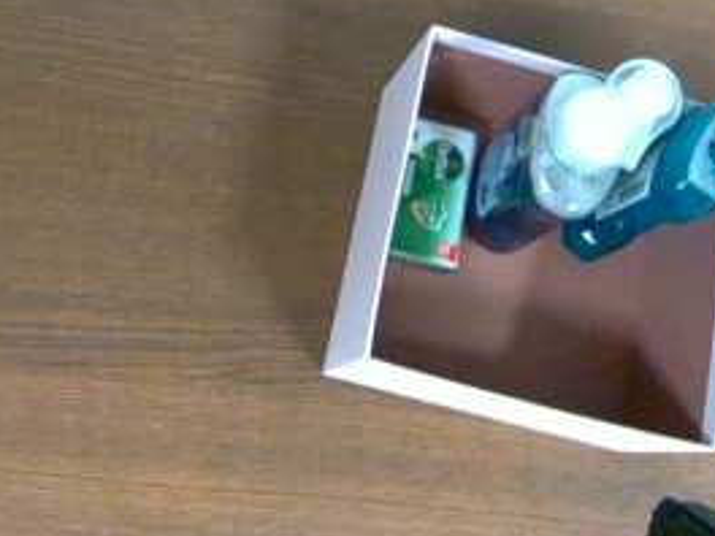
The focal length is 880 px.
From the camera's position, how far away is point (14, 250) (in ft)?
1.629

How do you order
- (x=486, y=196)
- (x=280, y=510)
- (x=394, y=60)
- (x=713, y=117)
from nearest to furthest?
(x=713, y=117)
(x=280, y=510)
(x=486, y=196)
(x=394, y=60)

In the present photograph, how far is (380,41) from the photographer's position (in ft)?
1.920

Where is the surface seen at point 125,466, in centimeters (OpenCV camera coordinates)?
(-13.2, 11.3, 48.9)

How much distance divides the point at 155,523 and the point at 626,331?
1.035 feet

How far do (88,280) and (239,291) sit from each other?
9.0cm

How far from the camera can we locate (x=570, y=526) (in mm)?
549

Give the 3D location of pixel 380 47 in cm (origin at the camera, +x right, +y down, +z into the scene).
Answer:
(1.3, -14.6, 58.5)

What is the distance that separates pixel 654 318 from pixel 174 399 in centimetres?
29.3

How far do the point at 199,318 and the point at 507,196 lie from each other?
0.630 ft

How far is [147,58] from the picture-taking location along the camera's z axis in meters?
0.542

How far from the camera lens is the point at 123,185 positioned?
52.2 centimetres

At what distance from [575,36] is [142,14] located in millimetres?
295

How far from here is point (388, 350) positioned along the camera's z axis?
1.778ft

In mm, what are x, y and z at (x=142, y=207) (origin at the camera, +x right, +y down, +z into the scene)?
(-132, -37, 522)

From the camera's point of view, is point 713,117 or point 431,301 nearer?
point 713,117

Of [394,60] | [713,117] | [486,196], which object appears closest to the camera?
[713,117]

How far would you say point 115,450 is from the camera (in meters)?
0.489

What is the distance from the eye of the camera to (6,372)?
0.482m

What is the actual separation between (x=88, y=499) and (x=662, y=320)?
1.159 feet

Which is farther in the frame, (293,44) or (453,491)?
(293,44)

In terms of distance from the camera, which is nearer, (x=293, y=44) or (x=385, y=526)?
(x=385, y=526)

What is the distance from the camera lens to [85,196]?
51.4 cm
